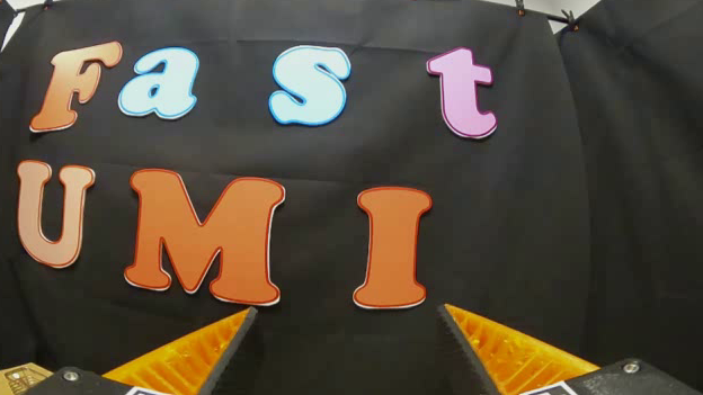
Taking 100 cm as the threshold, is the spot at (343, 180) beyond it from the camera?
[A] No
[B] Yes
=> [A] No
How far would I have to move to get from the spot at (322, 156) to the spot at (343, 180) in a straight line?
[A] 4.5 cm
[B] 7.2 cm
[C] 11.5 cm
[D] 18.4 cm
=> [B] 7.2 cm
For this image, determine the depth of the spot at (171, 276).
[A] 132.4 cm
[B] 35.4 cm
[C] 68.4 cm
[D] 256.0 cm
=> [C] 68.4 cm
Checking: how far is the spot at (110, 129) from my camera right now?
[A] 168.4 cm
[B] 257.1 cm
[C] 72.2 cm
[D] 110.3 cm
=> [C] 72.2 cm
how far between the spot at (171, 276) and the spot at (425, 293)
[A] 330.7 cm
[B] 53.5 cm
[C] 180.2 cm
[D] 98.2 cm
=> [B] 53.5 cm
